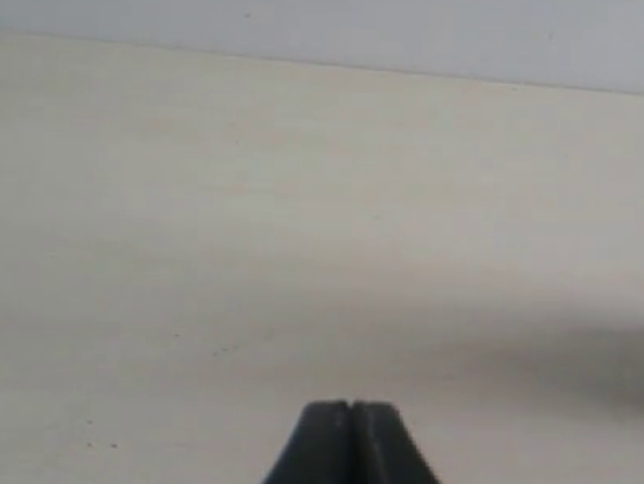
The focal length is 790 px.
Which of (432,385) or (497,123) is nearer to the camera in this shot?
(432,385)

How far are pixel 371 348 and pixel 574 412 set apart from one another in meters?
0.100

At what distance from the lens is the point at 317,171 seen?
1.721 ft

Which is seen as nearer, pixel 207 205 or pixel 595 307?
pixel 595 307

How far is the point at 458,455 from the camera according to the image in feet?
1.112

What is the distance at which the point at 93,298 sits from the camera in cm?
39.8

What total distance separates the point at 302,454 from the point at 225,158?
0.440 metres

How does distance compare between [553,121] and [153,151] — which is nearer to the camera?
[153,151]

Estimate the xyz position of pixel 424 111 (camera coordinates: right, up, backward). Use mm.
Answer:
(80, 102, -616)

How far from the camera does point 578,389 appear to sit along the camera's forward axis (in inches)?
14.96

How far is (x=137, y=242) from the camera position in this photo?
1.442ft

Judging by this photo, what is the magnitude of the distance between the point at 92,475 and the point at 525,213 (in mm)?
316

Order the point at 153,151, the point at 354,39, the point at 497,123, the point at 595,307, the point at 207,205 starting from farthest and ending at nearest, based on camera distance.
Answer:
the point at 354,39
the point at 497,123
the point at 153,151
the point at 207,205
the point at 595,307

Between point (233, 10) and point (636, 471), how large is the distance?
461 mm

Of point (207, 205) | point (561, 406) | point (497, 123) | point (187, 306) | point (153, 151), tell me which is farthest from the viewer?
point (497, 123)

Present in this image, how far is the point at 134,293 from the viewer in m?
0.404

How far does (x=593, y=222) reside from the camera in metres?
0.508

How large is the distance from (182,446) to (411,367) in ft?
0.381

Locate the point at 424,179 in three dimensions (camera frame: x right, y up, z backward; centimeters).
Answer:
(6.9, 4.2, -53.0)

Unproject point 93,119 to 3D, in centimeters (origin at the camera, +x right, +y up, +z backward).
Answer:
(-15.5, 8.3, -54.9)

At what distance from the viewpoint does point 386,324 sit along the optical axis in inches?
15.94

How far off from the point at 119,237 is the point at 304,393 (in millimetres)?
151

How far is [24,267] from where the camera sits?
1.352 ft
